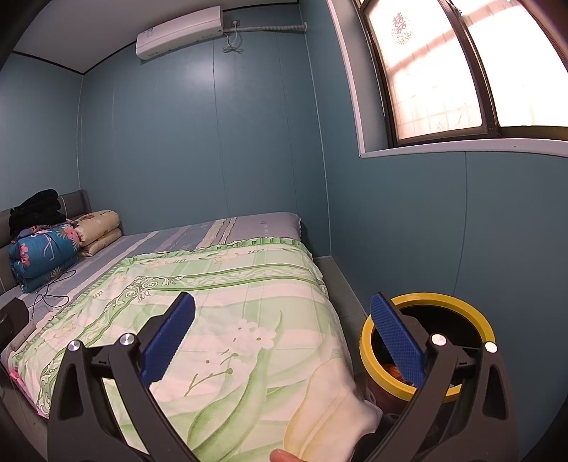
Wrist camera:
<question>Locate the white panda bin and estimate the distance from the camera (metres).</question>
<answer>White panda bin not visible.</answer>
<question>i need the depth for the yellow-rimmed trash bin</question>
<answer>0.34 m.</answer>
